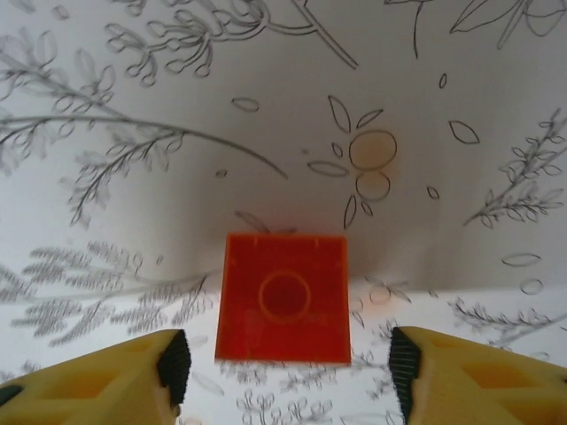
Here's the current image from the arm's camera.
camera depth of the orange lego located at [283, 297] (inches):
3.4
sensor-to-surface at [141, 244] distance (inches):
4.1
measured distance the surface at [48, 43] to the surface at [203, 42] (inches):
1.5
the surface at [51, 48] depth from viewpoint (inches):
3.3
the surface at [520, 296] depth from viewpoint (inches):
4.3
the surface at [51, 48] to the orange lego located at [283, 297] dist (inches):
3.3
